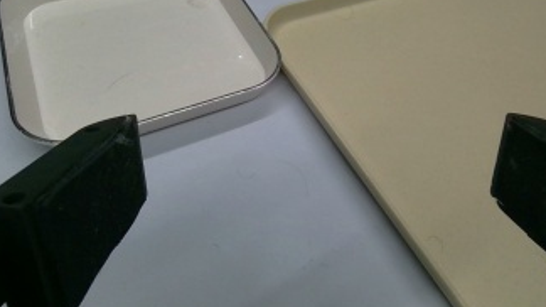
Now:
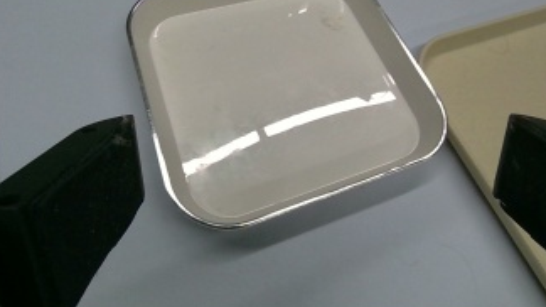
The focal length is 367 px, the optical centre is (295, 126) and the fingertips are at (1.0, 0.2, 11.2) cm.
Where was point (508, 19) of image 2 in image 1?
out of view
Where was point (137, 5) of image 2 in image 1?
out of view
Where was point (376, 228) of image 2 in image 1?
[218, 150]
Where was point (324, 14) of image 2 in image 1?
out of view
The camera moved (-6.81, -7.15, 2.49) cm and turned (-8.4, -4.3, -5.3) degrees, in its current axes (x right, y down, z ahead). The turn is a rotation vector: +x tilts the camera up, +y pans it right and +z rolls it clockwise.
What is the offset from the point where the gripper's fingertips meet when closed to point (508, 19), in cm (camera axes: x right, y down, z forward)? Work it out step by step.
Match in image 1: out of view, so can't triangulate
Depth ~ 24.6 cm
Right of the camera ~ 14.4 cm
Down from the camera ~ -7.3 cm
From the fingertips = (right, down, depth) - fingertips = (14.4, -7.3, 24.6) - (1.0, 0.2, 11.2) = (13.4, -7.5, 13.4) cm
If I closed now, would that point be between the fingertips? no
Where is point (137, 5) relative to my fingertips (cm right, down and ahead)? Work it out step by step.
Match in image 1: out of view, so can't triangulate
Depth ~ 20.8 cm
Right of the camera = (x - centre x) * depth / focal length = (137 - 295) * 20.8 / 367 = -9.0 cm
Down from the camera = (y - centre y) * depth / focal length = (5 - 126) * 20.8 / 367 = -6.9 cm
From the fingertips = (right, down, depth) - fingertips = (-9.0, -6.9, 20.8) - (1.0, 0.2, 11.2) = (-10.0, -7.1, 9.6) cm
If I closed now, would that point be between the fingertips? no
